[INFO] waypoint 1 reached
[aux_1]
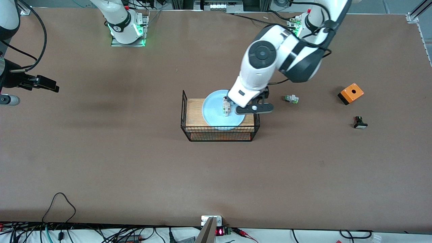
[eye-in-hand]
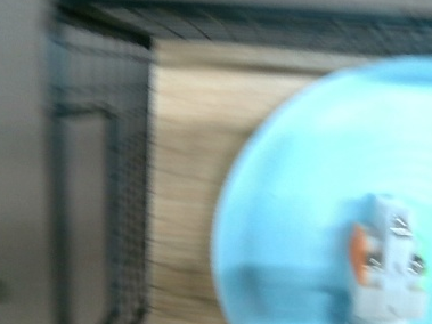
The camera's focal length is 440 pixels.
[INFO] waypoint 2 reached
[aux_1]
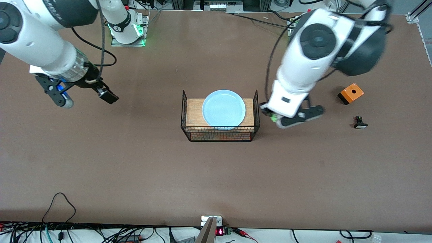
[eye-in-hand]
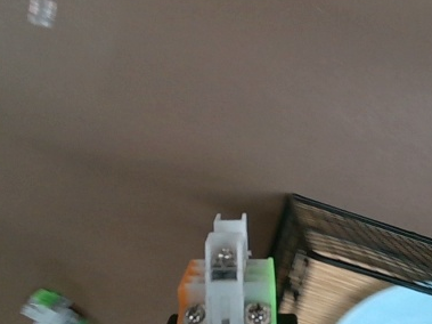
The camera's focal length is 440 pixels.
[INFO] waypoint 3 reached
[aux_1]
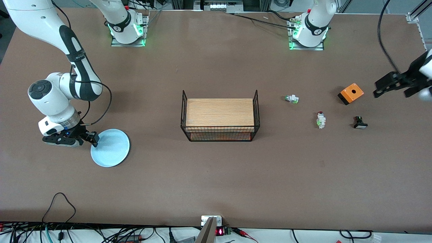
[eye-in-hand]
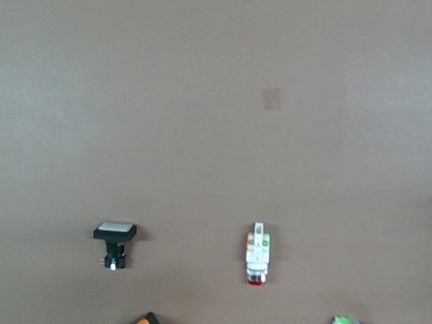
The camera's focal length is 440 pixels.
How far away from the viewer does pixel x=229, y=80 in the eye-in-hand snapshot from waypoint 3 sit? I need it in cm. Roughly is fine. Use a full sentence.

The distance from the camera to pixel x=229, y=80 in the eye-in-hand snapshot from waypoint 3 is 61 cm.

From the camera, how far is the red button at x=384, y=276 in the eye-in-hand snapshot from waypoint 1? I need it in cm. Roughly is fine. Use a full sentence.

The red button at x=384, y=276 in the eye-in-hand snapshot from waypoint 1 is at a depth of 19 cm.

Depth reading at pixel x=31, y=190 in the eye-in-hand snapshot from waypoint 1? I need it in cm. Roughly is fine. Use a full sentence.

Pixel x=31, y=190 in the eye-in-hand snapshot from waypoint 1 is at a depth of 41 cm.

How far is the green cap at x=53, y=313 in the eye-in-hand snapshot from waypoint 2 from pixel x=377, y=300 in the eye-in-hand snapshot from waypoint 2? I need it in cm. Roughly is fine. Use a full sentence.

The distance separating the green cap at x=53, y=313 in the eye-in-hand snapshot from waypoint 2 and pixel x=377, y=300 in the eye-in-hand snapshot from waypoint 2 is roughly 36 cm.

